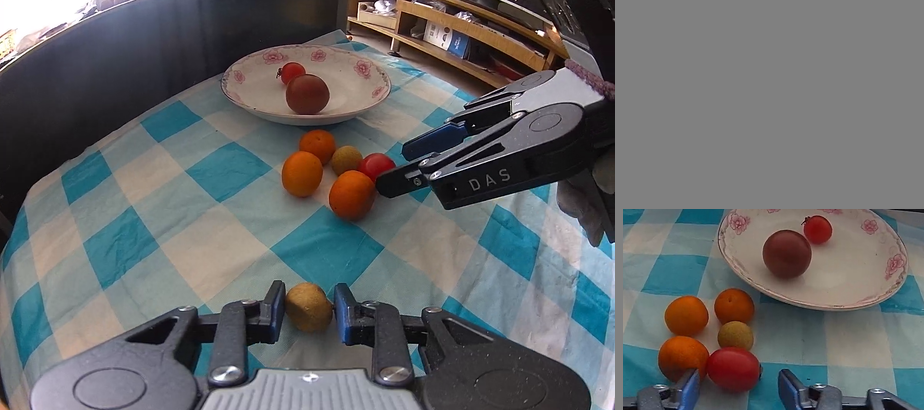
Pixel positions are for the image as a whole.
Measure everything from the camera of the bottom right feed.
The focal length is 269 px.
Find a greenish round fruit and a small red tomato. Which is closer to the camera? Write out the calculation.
Greenish round fruit: at (736, 336), depth ≈ 18.9 cm
Small red tomato: at (817, 229), depth ≈ 25.4 cm
Comparison: 18.9 < 25.4
Closer: greenish round fruit
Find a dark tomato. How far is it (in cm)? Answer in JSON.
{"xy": [787, 259], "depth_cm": 21.6}
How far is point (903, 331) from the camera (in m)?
0.204
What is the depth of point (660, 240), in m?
0.291
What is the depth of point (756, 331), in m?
0.213
